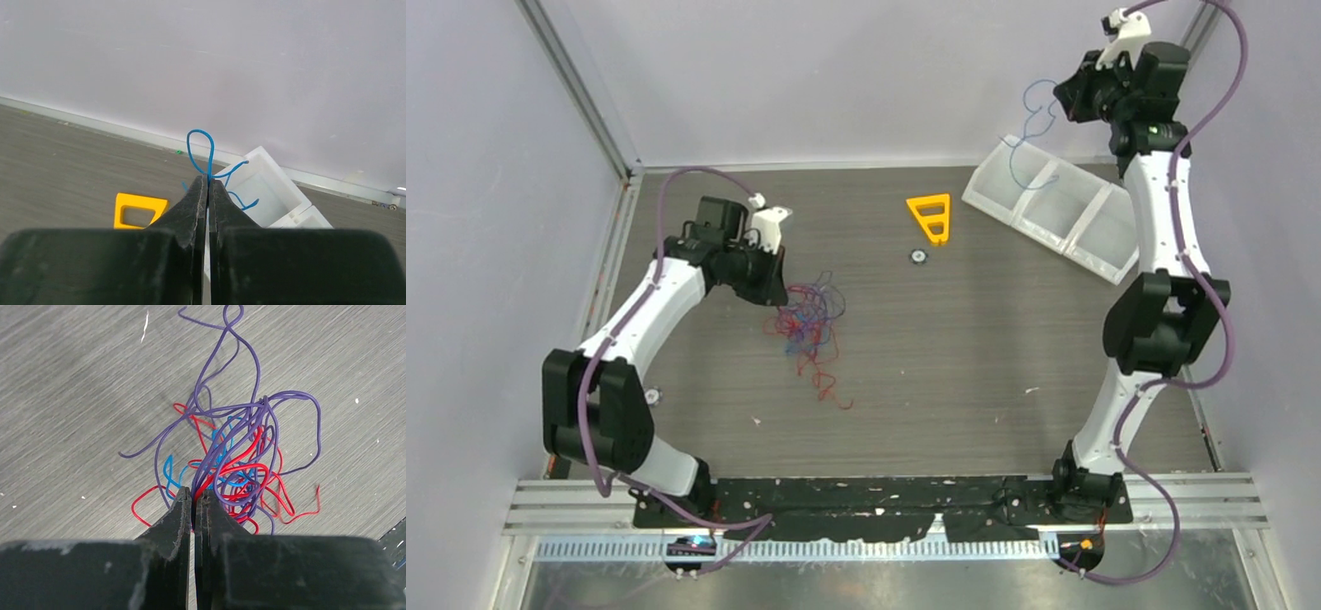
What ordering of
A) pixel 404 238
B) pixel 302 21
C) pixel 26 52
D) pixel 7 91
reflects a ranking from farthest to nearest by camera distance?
pixel 7 91
pixel 26 52
pixel 404 238
pixel 302 21

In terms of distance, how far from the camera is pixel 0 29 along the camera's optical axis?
0.440 m

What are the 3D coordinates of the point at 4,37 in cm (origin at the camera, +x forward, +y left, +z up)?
(46.1, 32.8, 18.9)

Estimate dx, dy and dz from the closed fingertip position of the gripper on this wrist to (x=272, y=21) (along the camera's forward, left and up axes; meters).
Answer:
(0.119, -0.066, 0.147)

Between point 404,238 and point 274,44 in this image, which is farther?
point 404,238

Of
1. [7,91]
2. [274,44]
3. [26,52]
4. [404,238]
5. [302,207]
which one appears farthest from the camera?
[7,91]

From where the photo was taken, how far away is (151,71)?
0.403m

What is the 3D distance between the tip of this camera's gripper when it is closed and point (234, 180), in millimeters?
315

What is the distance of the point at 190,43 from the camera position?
1.089 feet

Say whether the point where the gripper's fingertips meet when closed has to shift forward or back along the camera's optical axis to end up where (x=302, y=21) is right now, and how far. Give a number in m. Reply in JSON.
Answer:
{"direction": "forward", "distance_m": 0.108}

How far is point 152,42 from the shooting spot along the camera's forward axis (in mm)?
353

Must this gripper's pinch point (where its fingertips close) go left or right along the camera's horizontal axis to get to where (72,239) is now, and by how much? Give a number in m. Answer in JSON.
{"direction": "left", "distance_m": 0.019}

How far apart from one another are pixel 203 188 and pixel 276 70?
0.242m

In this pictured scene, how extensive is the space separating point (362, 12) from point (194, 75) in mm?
211

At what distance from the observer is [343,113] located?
13.47 inches

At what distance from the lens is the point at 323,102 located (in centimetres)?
33.8

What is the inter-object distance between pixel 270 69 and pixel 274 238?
317mm

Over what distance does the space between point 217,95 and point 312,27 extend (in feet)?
0.548

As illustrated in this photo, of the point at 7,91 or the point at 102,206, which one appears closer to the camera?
the point at 102,206

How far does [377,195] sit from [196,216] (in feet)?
1.625

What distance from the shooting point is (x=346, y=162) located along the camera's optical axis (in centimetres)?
43.6

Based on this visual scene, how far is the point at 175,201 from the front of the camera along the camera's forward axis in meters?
0.499

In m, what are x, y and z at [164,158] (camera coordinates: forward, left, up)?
(0.544, 0.076, -0.012)

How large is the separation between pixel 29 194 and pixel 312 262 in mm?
630

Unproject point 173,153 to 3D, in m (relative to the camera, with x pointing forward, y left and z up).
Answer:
(0.547, 0.056, -0.003)

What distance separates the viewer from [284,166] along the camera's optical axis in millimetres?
517
